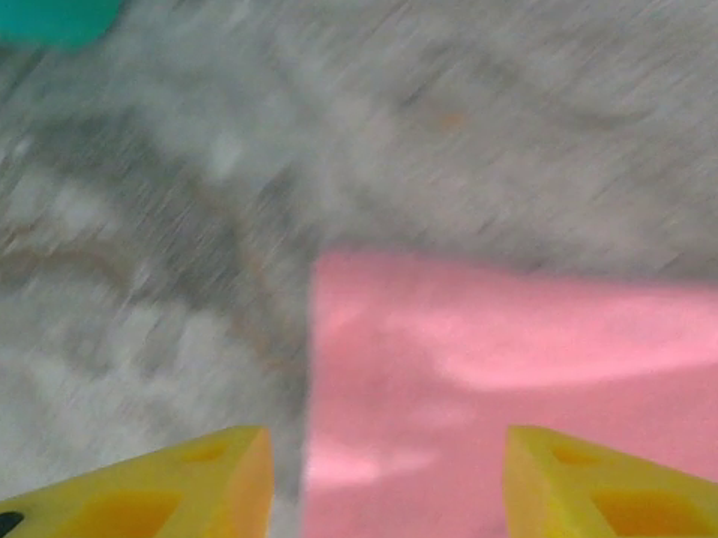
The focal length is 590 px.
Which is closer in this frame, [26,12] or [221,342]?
[26,12]

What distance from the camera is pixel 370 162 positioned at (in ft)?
0.55

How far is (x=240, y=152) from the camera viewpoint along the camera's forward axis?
0.18m

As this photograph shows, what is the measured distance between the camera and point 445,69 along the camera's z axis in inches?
6.38

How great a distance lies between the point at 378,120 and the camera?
167 millimetres

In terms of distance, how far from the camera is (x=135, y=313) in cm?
18.5

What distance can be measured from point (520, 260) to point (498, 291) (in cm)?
1.1

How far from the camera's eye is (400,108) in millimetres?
165

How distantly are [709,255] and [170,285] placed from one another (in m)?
0.15

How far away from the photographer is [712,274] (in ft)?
0.49

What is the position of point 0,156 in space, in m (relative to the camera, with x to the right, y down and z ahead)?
(-0.119, -0.037, 0.195)

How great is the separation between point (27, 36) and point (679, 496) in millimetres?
175

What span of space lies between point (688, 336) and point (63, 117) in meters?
0.20

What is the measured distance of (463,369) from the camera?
163 millimetres

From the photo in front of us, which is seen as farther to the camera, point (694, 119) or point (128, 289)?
point (128, 289)

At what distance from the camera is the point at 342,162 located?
0.555 feet

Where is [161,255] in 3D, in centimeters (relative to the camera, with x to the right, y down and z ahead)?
(-6.1, -0.4, 18.3)

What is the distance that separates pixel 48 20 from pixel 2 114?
0.192ft

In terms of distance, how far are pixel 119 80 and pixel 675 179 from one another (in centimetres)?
16.7

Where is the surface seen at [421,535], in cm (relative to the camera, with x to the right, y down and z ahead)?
(1.8, 7.4, 16.6)

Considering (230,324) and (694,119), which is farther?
(230,324)
